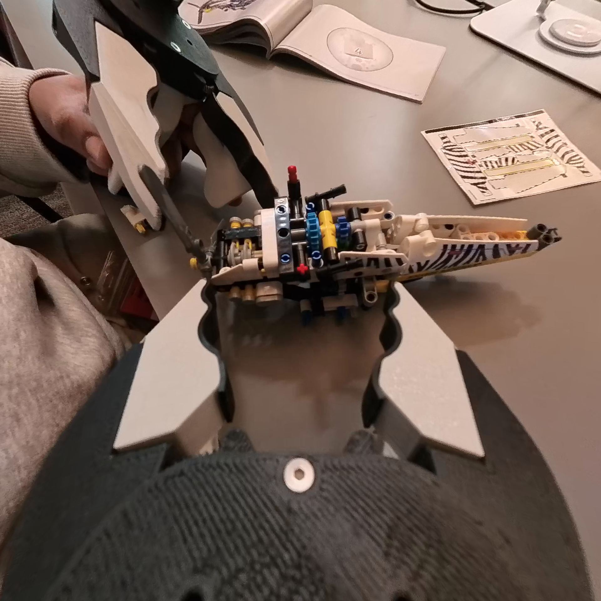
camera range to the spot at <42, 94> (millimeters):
177
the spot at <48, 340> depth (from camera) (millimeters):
180
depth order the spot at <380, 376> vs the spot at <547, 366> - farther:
spot at <547, 366>
